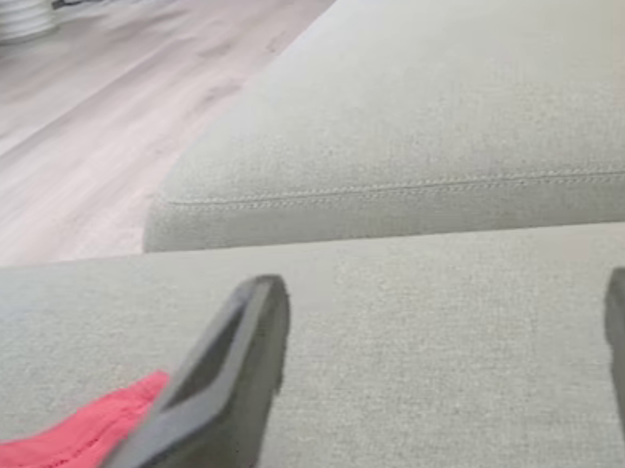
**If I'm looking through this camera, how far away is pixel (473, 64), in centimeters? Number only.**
77.1

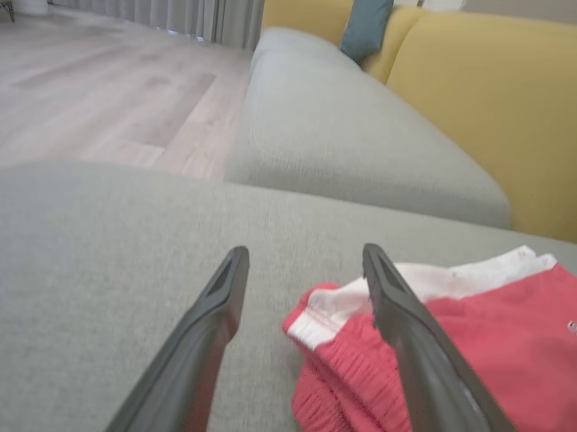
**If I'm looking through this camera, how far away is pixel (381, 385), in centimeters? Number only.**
11.5

